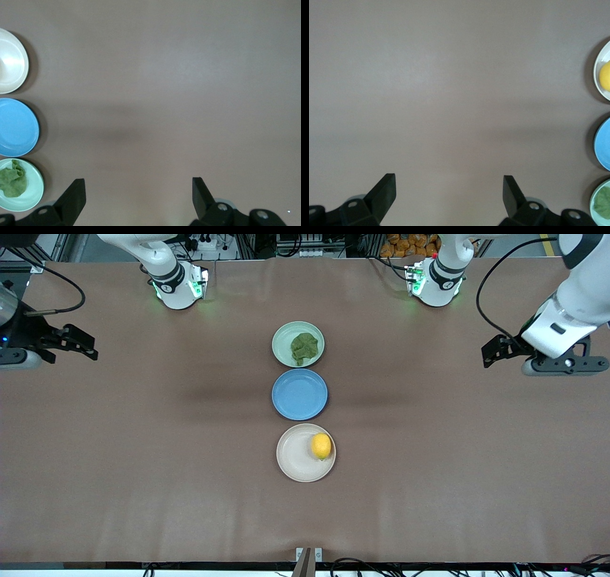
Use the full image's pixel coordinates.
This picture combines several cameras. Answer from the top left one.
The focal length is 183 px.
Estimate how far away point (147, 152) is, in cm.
62.5
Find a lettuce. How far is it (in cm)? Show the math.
Location: (11, 182)
Edge pixels: (13, 160), (13, 197)
Size in pixels = 197 - 160 = 37 px
Physical size ≈ 13.4 cm
Depth = focal length × physical size / size in pixels = 183 × 13.4 / 37 = 66.3 cm
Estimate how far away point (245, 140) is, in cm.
60.9
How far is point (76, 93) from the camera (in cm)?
59.7
